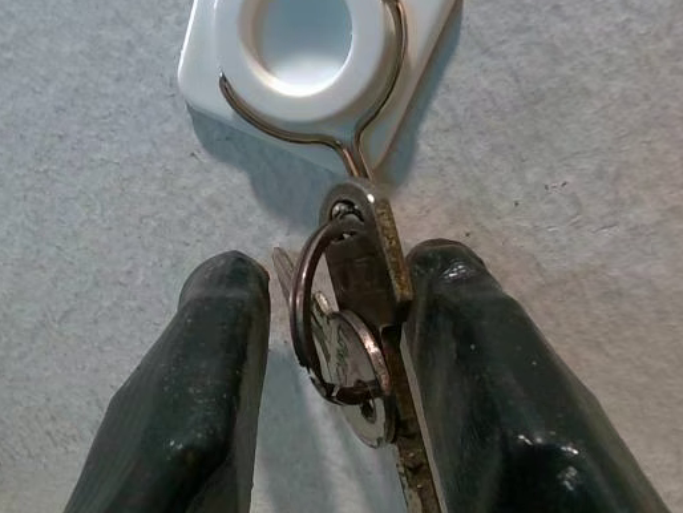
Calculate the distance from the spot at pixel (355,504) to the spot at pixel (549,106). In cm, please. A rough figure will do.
about 10 centimetres
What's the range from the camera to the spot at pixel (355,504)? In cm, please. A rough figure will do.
about 13 centimetres
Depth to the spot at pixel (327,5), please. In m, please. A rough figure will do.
about 0.09 metres
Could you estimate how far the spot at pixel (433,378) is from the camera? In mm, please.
about 88 millimetres
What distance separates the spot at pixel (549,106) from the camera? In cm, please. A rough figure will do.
about 9 centimetres
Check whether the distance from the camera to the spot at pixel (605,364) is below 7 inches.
yep
